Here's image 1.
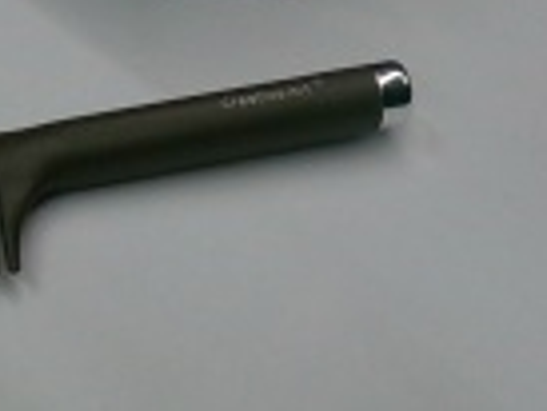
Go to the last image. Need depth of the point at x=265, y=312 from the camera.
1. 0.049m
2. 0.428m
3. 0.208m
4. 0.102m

3

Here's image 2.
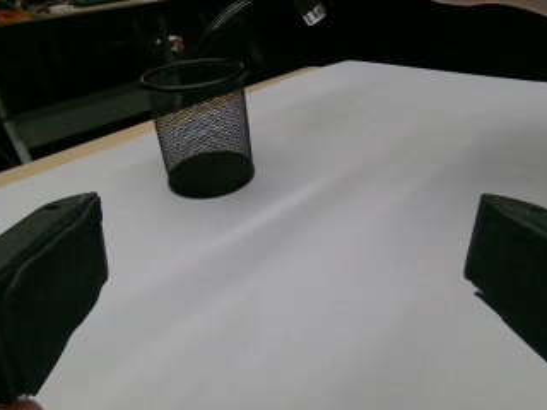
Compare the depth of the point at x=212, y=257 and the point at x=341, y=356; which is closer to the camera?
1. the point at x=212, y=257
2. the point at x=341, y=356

2

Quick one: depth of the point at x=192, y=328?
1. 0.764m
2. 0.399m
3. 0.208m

3

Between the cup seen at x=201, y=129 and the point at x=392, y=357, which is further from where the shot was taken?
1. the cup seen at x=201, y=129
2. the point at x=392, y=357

1

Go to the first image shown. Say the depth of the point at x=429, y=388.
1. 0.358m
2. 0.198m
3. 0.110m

2

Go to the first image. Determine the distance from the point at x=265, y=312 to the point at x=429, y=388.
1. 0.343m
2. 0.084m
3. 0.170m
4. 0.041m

4

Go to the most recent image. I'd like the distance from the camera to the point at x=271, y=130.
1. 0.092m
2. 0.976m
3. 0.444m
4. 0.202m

3

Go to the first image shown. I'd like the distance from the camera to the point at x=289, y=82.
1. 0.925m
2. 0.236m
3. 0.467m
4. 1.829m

2

